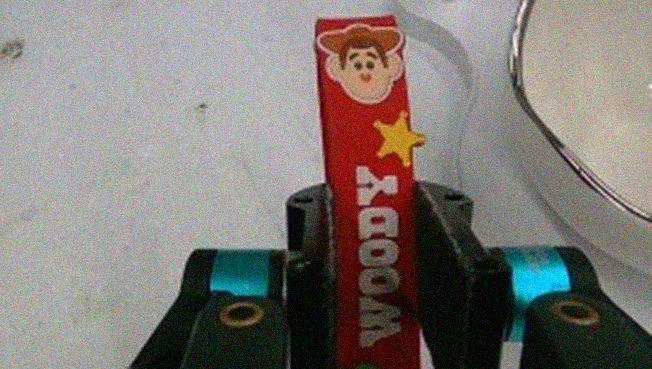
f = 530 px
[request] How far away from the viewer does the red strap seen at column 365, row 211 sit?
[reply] It's roughly 10.6 cm from the lens.
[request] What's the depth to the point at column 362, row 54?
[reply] It's roughly 11.2 cm from the lens.
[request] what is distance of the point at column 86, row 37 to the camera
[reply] I'd estimate 33.5 cm.
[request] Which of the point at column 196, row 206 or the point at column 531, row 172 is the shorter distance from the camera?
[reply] Going with the point at column 531, row 172.
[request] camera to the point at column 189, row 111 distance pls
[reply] That's 28.1 cm.
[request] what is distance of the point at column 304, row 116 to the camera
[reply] Somewhere near 26.6 cm.
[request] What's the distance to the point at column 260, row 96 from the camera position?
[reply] 27.8 cm from the camera.
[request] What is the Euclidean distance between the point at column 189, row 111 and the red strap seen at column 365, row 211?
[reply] It comes to 19.7 cm.
